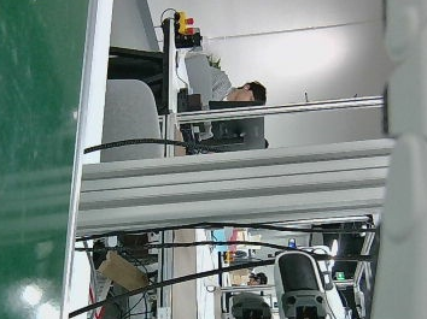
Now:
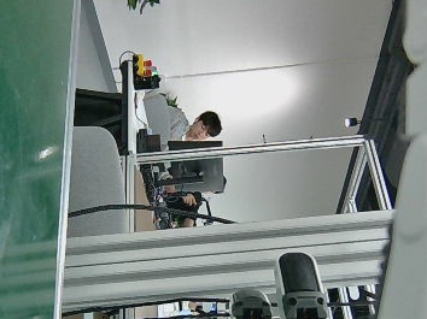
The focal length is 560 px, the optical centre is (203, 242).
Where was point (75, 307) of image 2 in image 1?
[97, 231]
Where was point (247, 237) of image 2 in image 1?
[271, 163]
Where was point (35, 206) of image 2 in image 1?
[46, 102]
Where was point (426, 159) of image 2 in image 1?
on the gripper
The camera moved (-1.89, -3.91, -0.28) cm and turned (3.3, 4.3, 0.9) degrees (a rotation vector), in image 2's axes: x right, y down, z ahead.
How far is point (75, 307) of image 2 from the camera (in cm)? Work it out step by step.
Same point in image 1: (97, 231)
Lens distortion: small
With the camera's turn undone = (97, 231) rotated by (-3.3, -4.3, -0.9) degrees = (53, 265)
Disparity in y = 265 - 307 = -42 px
Pixels from centre = 265 - 242 = 23 px
Depth = (focal length · move down - pixels from centre · move ahead) / disparity = (560 · (-3.91) - 23 · (-0.28)) / (-42) = (-2189.6 - (-6.44)) / (-42) = -2183.16 / (-42) = 52.0 cm
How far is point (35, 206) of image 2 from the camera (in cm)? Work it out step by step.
Same point in image 1: (46, 102)
Lens distortion: small
With the camera's turn undone = (46, 102) rotated by (-3.3, -4.3, -0.9) degrees = (0, 136)
Disparity in y = 136 - 206 = -70 px
Pixels from centre = 136 - 242 = -106 px
Depth = (focal length · move down - pixels from centre · move ahead) / disparity = (560 · (-3.91) - (-106) · (-0.28)) / (-70) = (-2189.6 - 29.68) / (-70) = -2219.28 / (-70) = 31.7 cm
